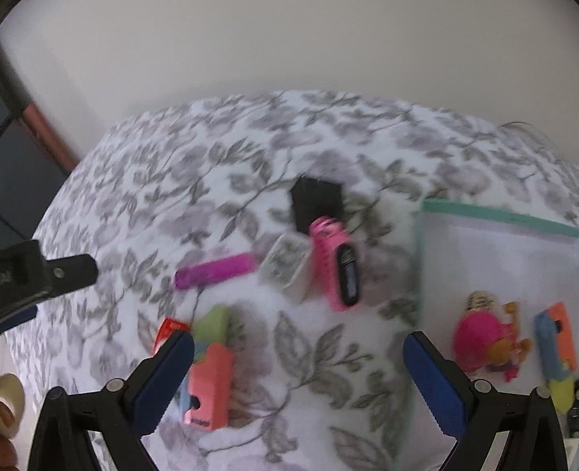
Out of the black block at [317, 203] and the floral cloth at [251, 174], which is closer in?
The black block.
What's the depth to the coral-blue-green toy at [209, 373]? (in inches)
6.4 inches.
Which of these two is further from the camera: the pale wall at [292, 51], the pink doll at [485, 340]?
The pale wall.
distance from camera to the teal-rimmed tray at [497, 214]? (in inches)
6.9 inches.
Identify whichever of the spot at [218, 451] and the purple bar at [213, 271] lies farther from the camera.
The purple bar at [213, 271].
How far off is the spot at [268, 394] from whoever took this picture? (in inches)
6.5 inches.
